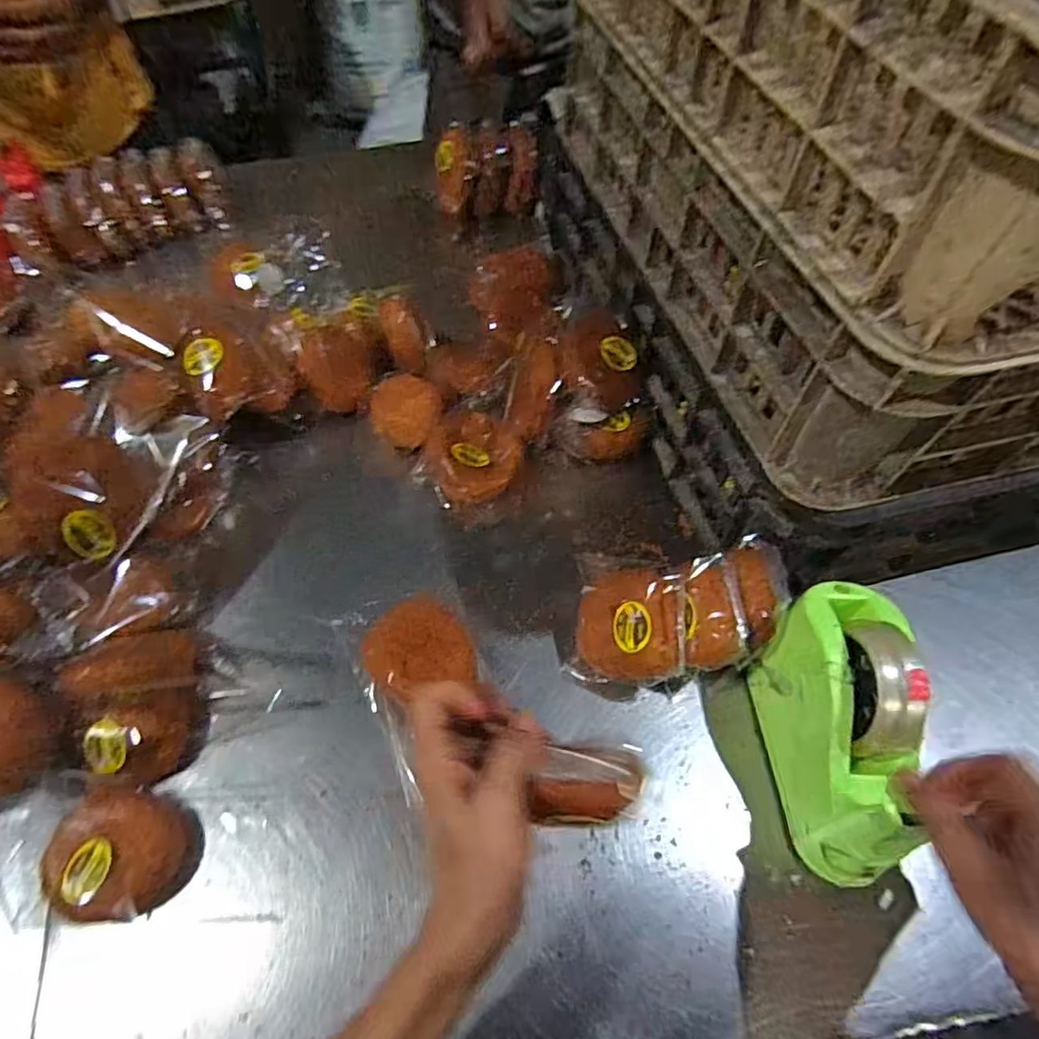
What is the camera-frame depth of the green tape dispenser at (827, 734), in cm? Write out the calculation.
Edge pixels: (812, 587), (889, 870)
Physical span parallel to the image plane ≈ 21.2 cm
Span in the image = √((889 − 812)² + (870 − 587)²) = 293 px
Focal length ≈ 610 px
Depth = focal length × physical span ÷ span in the image = 610 × 21.2 ÷ 293 = 44.1 cm
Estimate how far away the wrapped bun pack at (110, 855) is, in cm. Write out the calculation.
Edge pixels: (42, 857), (200, 857)
Physical span parallel to the image plane ≈ 12.0 cm
Span in the image = 200 − 42 = 158 px
Depth = focal length × physical span ÷ span in the image = 610 × 12.0 ÷ 158 = 46.3 cm
